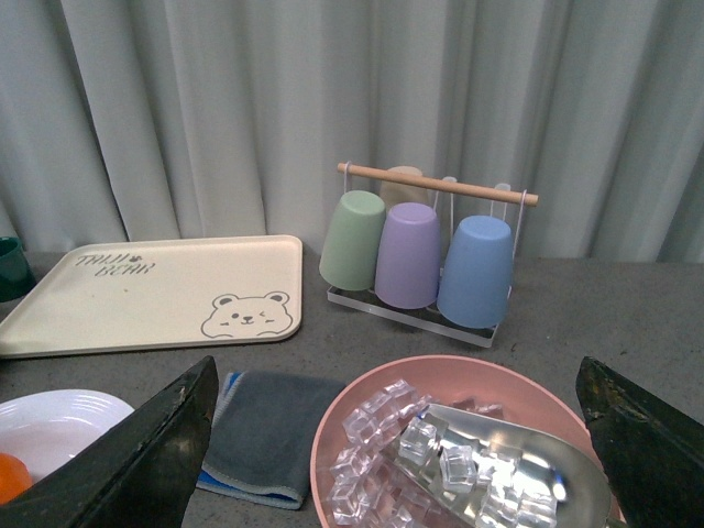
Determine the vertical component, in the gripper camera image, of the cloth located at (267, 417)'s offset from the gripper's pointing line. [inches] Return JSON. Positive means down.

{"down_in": 10.6}

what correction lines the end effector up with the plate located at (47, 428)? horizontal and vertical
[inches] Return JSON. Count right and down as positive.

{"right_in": -11.7, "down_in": 10.5}

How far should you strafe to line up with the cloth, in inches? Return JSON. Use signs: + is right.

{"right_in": -3.6}

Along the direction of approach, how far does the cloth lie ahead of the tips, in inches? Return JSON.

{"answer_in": 8.7}

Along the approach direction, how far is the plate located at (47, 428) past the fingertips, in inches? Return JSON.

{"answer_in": 8.0}

